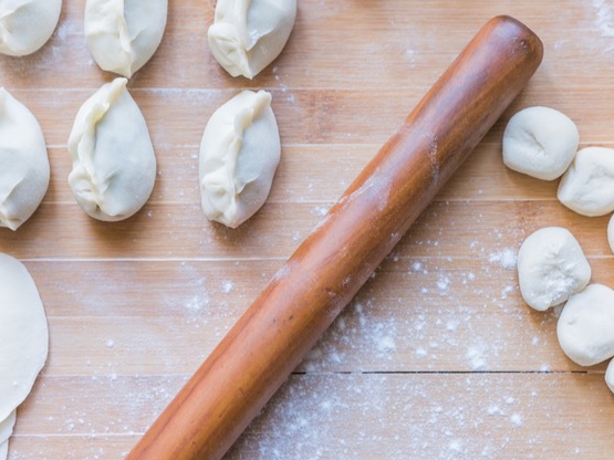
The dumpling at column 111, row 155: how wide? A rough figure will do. approx. 3 centimeters
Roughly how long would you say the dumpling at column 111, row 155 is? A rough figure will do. approx. 6 centimeters
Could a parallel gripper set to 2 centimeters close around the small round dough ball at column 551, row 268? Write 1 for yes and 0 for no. 0
